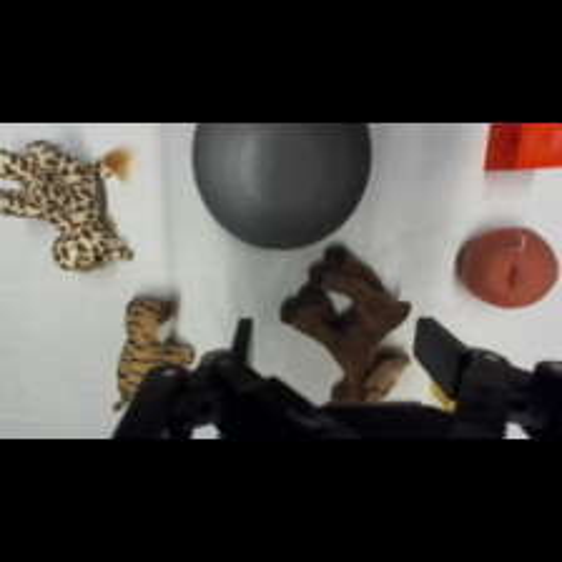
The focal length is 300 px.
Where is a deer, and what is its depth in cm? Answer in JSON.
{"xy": [347, 319], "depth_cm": 39.8}
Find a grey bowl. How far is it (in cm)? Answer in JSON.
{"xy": [282, 181], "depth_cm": 35.8}
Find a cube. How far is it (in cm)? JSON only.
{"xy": [525, 144], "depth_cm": 30.8}
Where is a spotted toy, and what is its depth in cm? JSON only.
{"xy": [61, 199], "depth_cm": 29.9}
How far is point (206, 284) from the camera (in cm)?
39.8
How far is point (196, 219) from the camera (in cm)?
37.5
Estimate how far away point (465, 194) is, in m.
0.371
